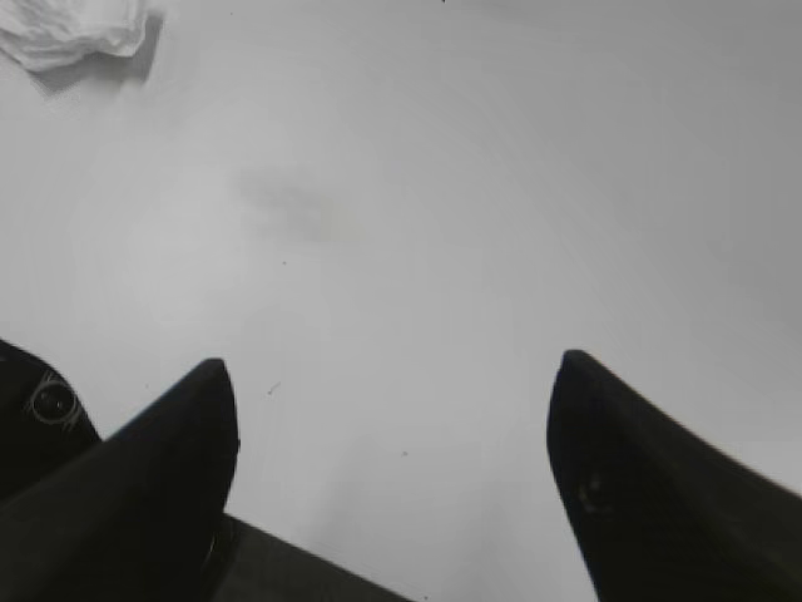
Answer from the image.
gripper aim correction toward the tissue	left 6.0 in; up 2.3 in
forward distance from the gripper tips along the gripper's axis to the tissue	7.8 in
